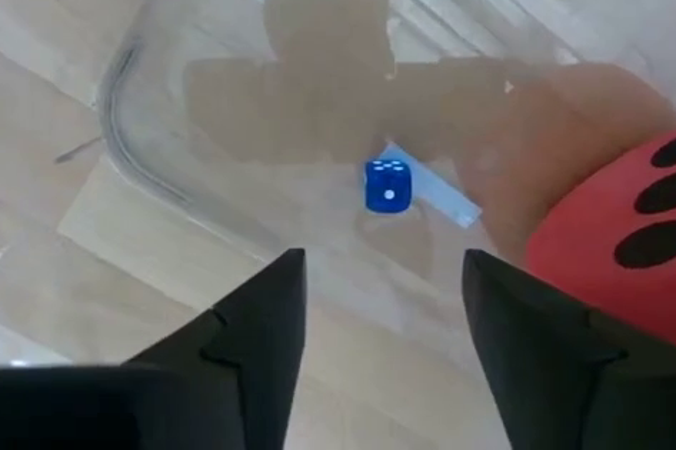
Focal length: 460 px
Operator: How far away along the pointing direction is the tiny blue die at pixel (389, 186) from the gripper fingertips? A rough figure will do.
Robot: Something like 2 in.
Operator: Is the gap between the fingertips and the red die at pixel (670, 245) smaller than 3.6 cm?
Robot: No
